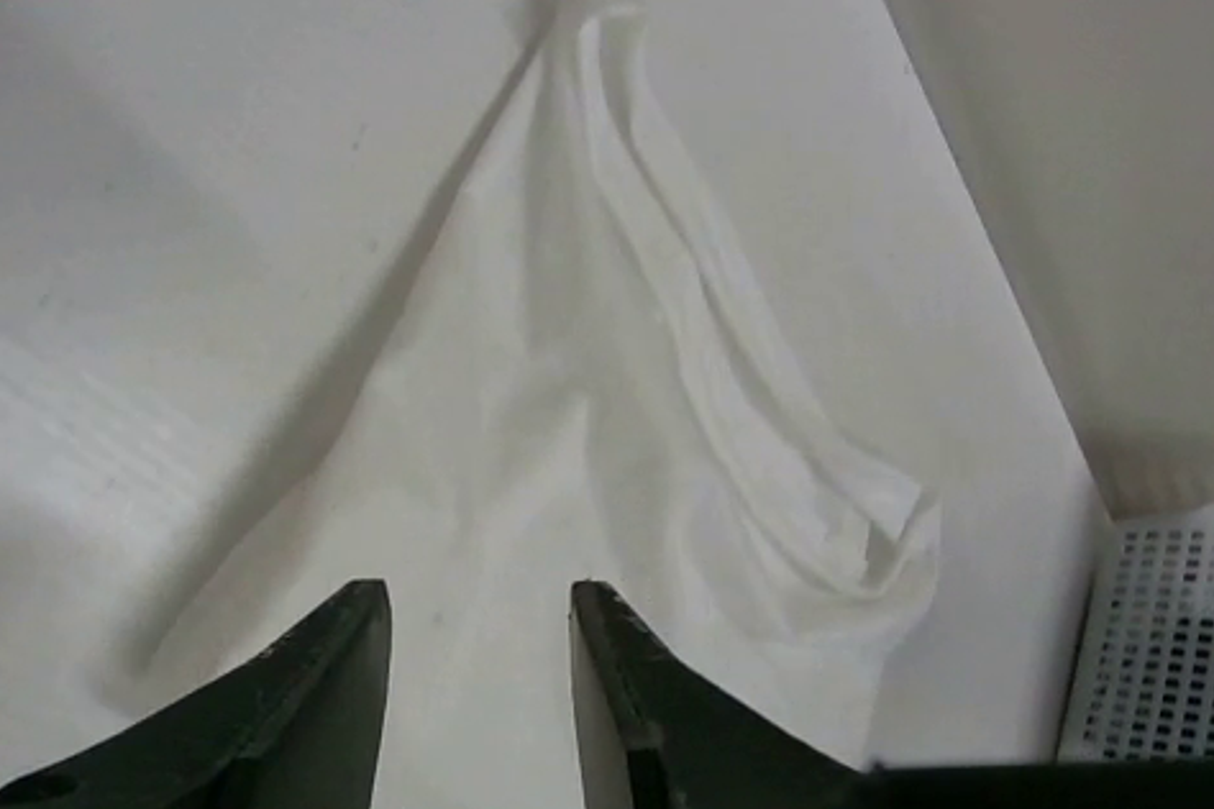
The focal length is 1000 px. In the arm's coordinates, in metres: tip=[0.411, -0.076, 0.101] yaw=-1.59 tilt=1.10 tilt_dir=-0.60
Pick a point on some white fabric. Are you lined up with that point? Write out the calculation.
White fabric: at (585, 403)
Going straight down, the gripper lands at: (180, 563)
Error right in the image ≈ 0.129 m
Error up in the image ≈ 0.037 m
Image right, in the arm's axes = (cos(yaw), sin(yaw)) = (cos(-1.59), sin(-1.59)) = (-0.019, -1.000)
Image up, in the arm's axes = (-sin(yaw), cos(yaw)) = (1.000, -0.019)
Move = error right * image right + error up * image up = 0.129 * (-0.019, -1.000) + 0.037 * (1.000, -0.019) = (0.035, -0.130) m
New position = tip + move = (0.411, -0.076) + (0.035, -0.130) = (0.446, -0.206) m
Length of the move = sqrt(0.035^2 + (-0.130)^2) = 0.135 m
Lined up (within 0.02 m)? 0.135 >= 0.02, so no
